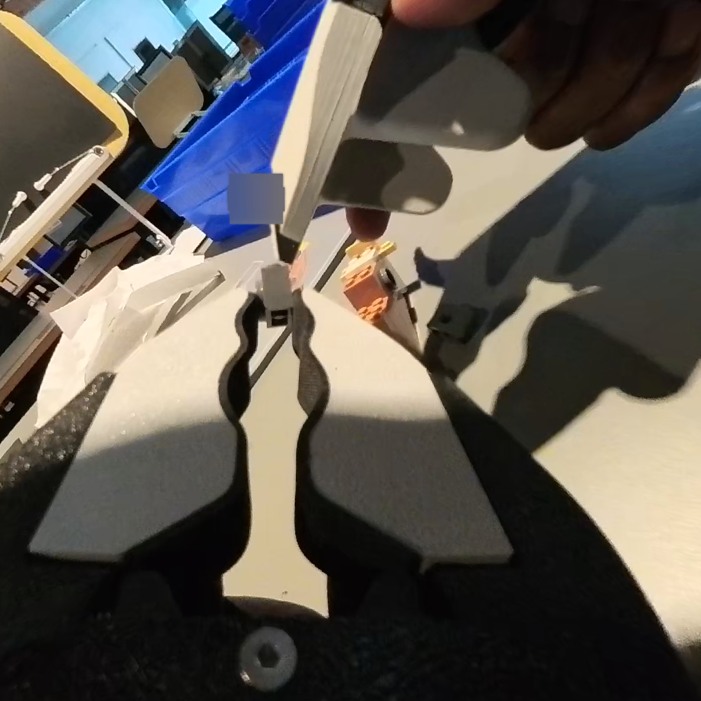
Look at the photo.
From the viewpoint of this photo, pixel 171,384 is 3.4 inches away.
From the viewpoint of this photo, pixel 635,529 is 5.3 inches away.
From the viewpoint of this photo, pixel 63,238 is 83.8 inches away.
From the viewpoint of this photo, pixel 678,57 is 6.2 inches away.
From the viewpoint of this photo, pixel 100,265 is 67.6 inches away.
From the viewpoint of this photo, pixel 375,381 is 3.7 inches away.
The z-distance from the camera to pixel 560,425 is 6.4 inches.
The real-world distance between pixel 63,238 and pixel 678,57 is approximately 99.8 inches.
